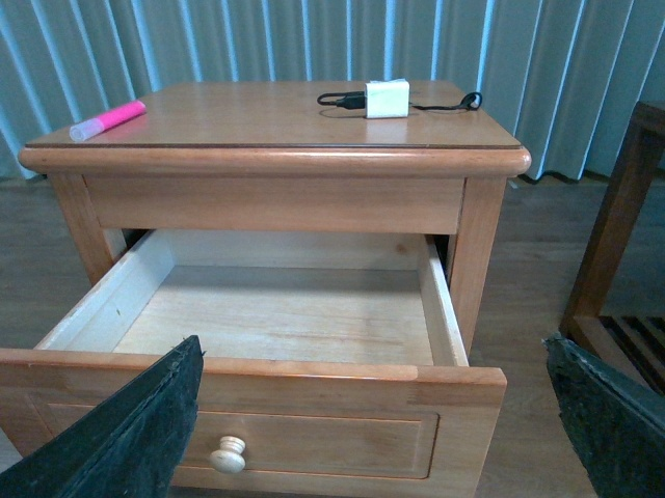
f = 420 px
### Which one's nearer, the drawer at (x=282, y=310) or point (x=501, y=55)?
The drawer at (x=282, y=310).

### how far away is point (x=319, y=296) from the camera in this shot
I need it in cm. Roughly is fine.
50 centimeters.

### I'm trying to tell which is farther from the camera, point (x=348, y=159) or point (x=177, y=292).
Point (x=177, y=292).

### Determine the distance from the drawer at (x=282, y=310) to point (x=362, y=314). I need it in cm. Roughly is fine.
9 centimeters.

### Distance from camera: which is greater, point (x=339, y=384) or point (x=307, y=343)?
Point (x=307, y=343).

